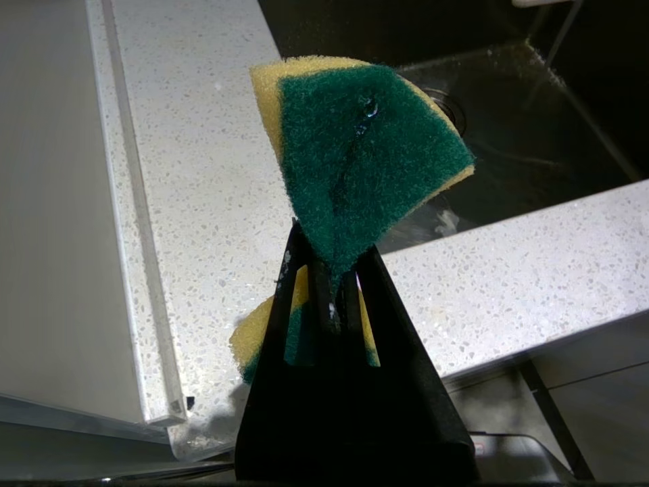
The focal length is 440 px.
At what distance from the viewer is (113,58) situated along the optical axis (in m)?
0.40

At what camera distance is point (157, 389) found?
0.26 metres

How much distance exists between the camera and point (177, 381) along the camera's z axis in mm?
285

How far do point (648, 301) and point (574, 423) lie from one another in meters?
0.77

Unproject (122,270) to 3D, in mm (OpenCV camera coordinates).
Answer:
(-137, 19, 286)

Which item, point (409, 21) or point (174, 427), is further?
point (409, 21)

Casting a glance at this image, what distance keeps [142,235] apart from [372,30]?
19.08 inches

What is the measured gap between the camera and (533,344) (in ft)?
1.03

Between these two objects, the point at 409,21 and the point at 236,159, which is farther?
the point at 409,21

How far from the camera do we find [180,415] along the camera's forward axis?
0.27m

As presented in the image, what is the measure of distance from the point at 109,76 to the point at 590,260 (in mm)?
422

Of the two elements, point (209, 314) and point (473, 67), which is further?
point (473, 67)

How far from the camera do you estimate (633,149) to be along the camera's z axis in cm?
62.4

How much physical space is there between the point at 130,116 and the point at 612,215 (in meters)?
0.41

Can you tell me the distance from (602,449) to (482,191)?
0.65 metres

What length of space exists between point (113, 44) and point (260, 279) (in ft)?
0.91

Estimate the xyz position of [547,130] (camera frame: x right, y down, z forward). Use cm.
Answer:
(32.1, -16.4, 66.6)

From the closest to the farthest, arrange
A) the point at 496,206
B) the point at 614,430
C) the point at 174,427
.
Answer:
1. the point at 174,427
2. the point at 496,206
3. the point at 614,430

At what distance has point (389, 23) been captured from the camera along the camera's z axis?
639mm

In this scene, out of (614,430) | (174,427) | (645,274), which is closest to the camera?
(174,427)

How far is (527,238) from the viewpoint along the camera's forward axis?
350mm

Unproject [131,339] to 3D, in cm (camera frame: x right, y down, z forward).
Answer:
(-12.2, 6.0, 26.6)

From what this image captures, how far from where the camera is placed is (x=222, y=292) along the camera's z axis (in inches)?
12.60
